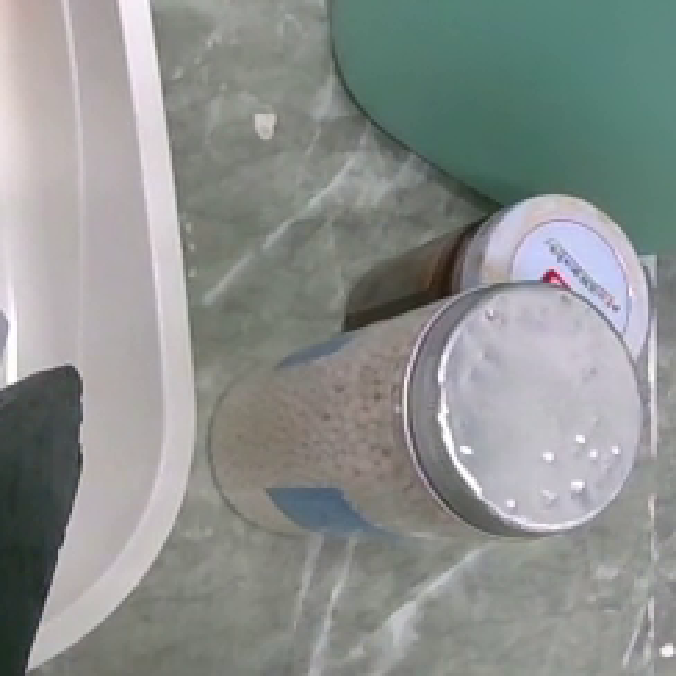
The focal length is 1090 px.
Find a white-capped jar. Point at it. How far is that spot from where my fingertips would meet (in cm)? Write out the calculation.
Where the fingertips would meet: pixel (390, 402), depth: about 14.9 cm
White-capped jar: pixel (477, 416), depth: about 23.3 cm
Forward = object depth - fingertip depth = 23.3 - 14.9 = 8.4 cm
Right of the fingertips: about 1.5 cm
Down from the fingertips: about 1.3 cm
Straight-line distance = sqrt(forward^2 + right^2 + down^2) = sqrt(8.4^2 + 1.5^2 + 1.3^2) = 8.6 cm
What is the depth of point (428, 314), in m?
0.249
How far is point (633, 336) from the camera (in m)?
0.328
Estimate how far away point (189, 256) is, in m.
0.364
